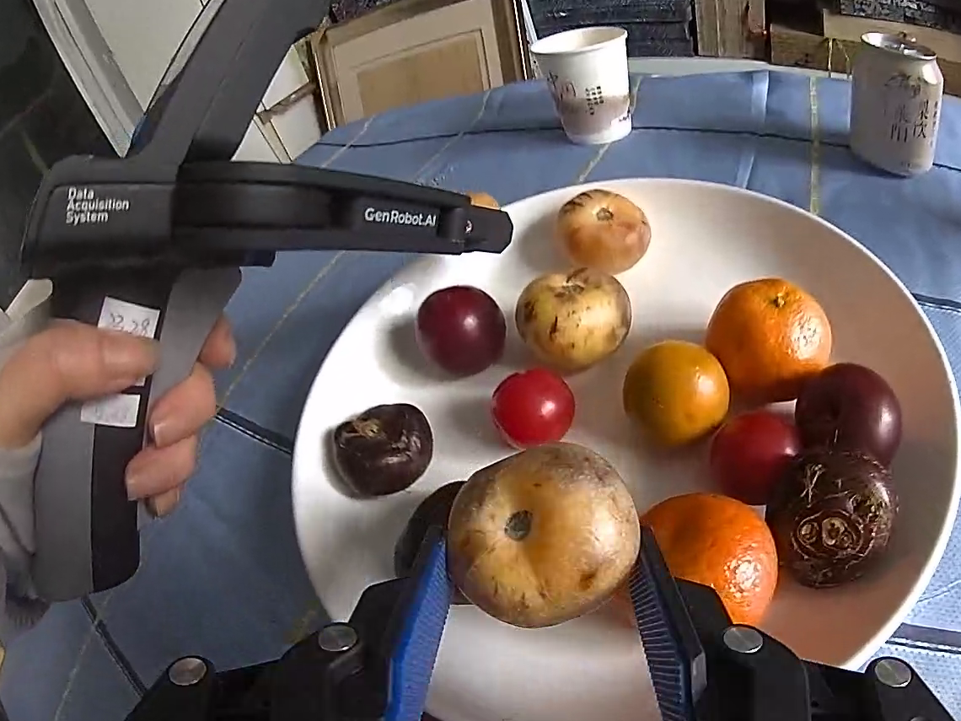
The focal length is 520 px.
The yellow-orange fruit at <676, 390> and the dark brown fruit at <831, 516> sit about 6.4 centimetres from each other.
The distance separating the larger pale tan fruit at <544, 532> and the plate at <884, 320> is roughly 16.5 centimetres.
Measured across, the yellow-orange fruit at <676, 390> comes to 3.4 centimetres.
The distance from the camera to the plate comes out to 17.4 centimetres.
